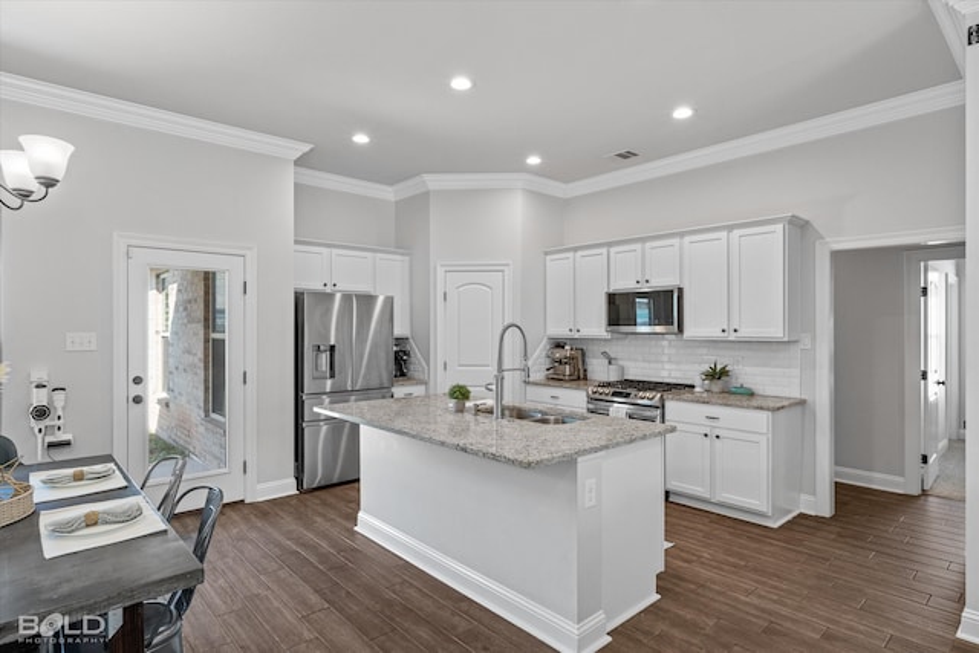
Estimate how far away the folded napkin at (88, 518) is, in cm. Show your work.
Endpoints: (46, 529), (142, 509)
Actual size: about 33.0 cm
Apparent size = sqrt((142 - 46)^2 + (529 - 509)^2) = 98 px
Focal length: about 560 px
Distance from the camera = focal length * actual size / apparent size = 560 * 33.0 / 98 = 188.6 cm
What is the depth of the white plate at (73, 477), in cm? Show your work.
Endpoints: (39, 482), (118, 472)
Actual size: about 33.5 cm
Apparent size = sqrt((118 - 39)^2 + (482 - 472)^2) = 80 px
Distance from the camera = focal length * actual size / apparent size = 560 * 33.5 / 80 = 234.5 cm
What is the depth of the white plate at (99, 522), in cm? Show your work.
Endpoints: (55, 535), (136, 515)
Actual size: about 26.9 cm
Apparent size = sqrt((136 - 55)^2 + (535 - 515)^2) = 83 px
Distance from the camera = focal length * actual size / apparent size = 560 * 26.9 / 83 = 181.5 cm
